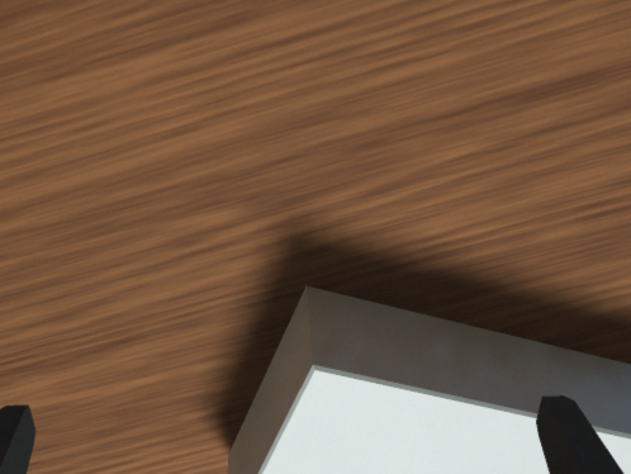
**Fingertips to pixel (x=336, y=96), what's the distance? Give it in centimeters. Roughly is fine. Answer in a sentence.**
The distance from the fingertips to pixel (x=336, y=96) is 8 centimeters.

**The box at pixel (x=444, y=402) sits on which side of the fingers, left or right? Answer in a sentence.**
Relative to the end effector, the box at pixel (x=444, y=402) falls on the right.

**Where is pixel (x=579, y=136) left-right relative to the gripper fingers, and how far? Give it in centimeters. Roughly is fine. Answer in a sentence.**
Laterally, pixel (x=579, y=136) lies away from the gripper tips by 7 centimeters right.

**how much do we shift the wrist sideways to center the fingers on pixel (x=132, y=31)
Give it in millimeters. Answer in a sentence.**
The TCP must translate sideways to align with pixel (x=132, y=31), by 31 millimeters left.

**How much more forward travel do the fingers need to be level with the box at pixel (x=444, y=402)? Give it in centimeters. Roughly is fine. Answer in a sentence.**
Along the gripper's pointing direction, the box at pixel (x=444, y=402) lies ahead of the fingertips by 5 centimeters.

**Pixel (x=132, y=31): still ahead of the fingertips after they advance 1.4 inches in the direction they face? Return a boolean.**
true

